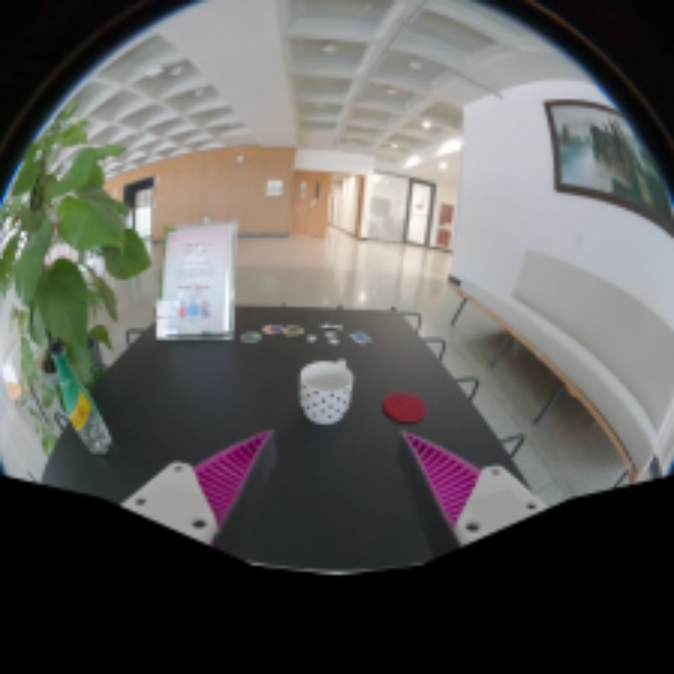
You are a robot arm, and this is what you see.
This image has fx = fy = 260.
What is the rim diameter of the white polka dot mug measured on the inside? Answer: approx. 8 centimeters
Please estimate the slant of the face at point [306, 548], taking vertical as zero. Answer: approx. 90 deg
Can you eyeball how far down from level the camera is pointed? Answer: approx. 25 deg
